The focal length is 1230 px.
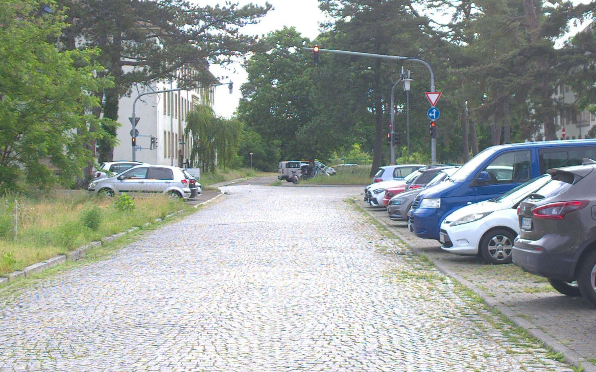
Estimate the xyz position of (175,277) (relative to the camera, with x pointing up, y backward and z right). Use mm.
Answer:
(-1247, -16918, -1689)

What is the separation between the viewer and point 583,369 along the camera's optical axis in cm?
967

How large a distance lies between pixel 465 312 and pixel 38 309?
15.3 ft

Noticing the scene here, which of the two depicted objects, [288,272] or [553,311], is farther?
[288,272]

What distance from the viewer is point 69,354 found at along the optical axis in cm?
1034

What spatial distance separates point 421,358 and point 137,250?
45.3 feet

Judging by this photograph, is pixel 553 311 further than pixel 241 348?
Yes

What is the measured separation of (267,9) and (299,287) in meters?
52.0

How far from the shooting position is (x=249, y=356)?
997cm

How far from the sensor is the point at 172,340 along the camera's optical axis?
10.8 metres

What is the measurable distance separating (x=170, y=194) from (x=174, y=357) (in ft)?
109

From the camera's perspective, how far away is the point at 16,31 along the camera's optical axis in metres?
42.8

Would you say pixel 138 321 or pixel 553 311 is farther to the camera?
pixel 553 311

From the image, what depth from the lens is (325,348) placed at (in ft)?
33.8

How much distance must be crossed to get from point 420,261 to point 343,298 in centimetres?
699

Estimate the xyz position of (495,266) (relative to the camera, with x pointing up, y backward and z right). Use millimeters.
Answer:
(-1266, -19624, 3136)

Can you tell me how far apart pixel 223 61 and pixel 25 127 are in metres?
22.1

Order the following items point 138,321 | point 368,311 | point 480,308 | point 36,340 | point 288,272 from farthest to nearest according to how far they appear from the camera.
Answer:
point 288,272 → point 480,308 → point 368,311 → point 138,321 → point 36,340

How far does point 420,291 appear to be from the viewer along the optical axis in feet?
50.3

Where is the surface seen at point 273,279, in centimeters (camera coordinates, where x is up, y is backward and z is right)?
(-123, -1628, -32)

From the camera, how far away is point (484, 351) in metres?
10.5

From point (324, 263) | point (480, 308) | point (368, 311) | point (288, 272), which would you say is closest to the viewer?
point (368, 311)

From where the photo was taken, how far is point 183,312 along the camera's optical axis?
41.7ft
